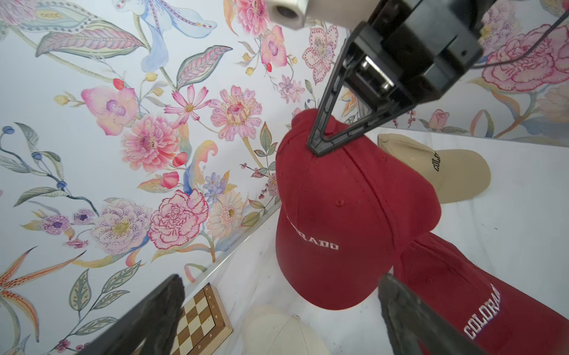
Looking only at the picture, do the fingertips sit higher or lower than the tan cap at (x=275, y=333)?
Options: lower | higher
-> higher
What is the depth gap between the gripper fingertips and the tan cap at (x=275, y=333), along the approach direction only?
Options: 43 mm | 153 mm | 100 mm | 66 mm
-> 100 mm
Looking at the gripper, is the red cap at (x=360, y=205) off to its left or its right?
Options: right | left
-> right
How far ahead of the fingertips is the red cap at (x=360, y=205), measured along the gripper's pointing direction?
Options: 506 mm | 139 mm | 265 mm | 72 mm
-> 72 mm
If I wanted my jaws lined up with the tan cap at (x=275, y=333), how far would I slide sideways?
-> 9 mm left
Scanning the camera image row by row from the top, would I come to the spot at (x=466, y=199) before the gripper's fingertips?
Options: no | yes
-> yes
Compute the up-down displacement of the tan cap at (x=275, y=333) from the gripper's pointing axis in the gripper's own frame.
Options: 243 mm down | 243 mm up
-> 243 mm down
